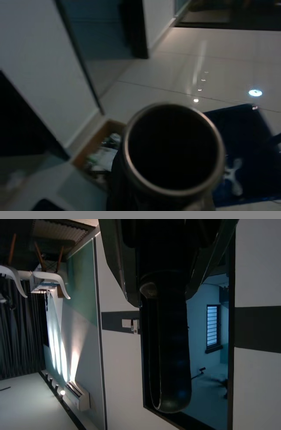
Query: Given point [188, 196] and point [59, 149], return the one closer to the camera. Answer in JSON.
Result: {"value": "point [188, 196]"}
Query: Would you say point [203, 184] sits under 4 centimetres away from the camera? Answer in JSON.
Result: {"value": false}
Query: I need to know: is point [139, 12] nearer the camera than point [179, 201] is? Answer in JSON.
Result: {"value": false}
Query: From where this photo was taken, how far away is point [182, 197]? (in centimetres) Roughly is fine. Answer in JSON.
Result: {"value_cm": 7}
